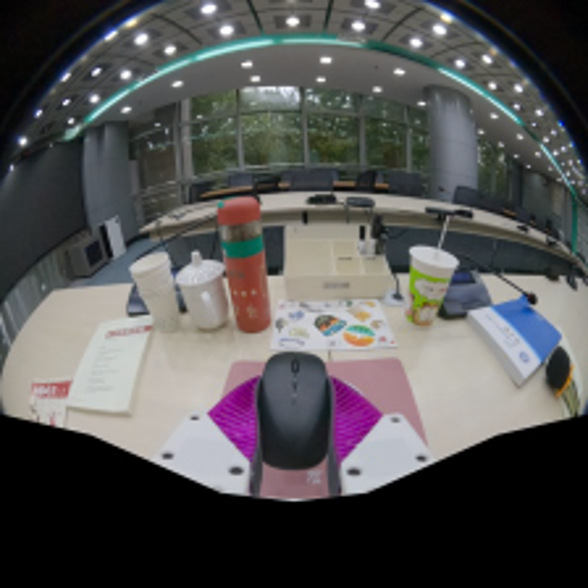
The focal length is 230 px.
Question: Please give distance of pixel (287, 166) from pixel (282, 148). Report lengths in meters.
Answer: Around 0.448 meters

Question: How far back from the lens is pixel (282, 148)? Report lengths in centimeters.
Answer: Around 424.2 centimeters

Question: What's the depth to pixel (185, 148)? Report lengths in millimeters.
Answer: Around 3920 millimeters

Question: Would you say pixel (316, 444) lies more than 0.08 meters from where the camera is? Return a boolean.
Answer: True

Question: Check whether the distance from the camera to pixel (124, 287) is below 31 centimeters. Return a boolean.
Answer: False

